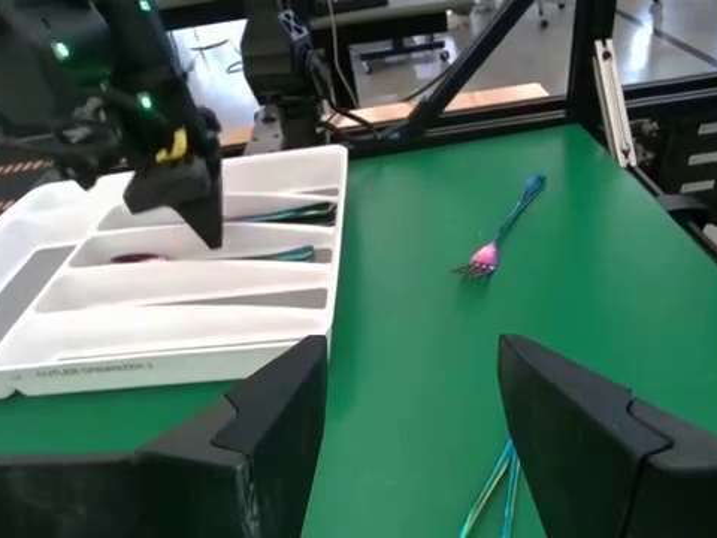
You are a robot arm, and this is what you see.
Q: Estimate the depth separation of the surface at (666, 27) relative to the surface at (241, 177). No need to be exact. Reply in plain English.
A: Depth-wise, the surface at (666, 27) exceeds the surface at (241, 177) by 253 cm.
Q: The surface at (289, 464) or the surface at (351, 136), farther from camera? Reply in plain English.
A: Out of the surface at (289, 464) and the surface at (351, 136), the one further from the camera is the surface at (351, 136).
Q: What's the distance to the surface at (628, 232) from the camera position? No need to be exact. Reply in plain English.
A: The depth of the surface at (628, 232) is 44 cm.
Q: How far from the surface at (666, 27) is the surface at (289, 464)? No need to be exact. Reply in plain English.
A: The distance from the surface at (289, 464) to the surface at (666, 27) is 400 cm.
